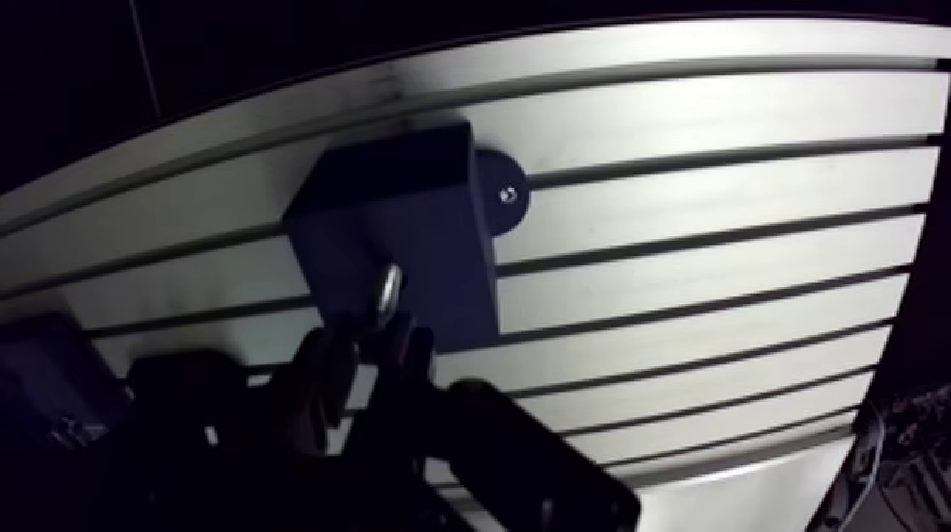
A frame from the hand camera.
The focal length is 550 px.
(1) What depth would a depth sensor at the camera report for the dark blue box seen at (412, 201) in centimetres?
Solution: 19.8cm
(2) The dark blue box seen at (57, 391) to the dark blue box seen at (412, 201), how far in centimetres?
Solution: 39.5cm
